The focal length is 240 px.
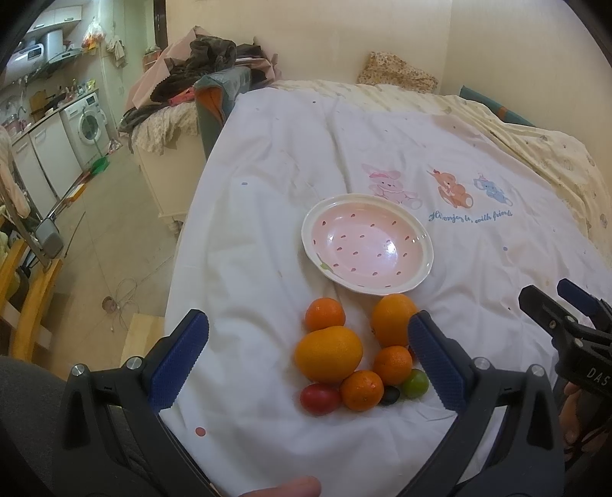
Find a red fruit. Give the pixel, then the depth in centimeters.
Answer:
(319, 398), 17.9 centimeters

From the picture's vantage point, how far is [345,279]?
0.990 ft

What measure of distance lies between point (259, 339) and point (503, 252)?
453 mm

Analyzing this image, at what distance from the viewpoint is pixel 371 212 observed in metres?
0.40

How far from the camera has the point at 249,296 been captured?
25.8cm

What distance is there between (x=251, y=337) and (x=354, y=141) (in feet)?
1.76

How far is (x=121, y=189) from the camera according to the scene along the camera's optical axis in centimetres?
130.8

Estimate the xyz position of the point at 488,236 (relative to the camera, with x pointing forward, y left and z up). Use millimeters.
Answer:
(372, -363, 17)

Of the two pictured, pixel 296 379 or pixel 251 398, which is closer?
pixel 251 398

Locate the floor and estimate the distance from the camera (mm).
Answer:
[115,229], 1043 mm

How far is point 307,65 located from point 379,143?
1163 mm

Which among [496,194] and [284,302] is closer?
[284,302]

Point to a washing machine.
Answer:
(88,122)

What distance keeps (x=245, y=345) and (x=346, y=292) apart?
14.1 centimetres

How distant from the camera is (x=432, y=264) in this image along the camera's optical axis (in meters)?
0.33

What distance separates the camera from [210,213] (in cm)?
36.1

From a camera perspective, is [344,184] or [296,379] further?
[344,184]

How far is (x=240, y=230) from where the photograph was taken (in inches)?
12.71

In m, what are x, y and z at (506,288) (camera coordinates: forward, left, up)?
(0.285, -0.333, -0.072)

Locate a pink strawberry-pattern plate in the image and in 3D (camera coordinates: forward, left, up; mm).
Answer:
[414,281], at (288, -143, -48)

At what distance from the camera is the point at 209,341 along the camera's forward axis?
0.23 metres
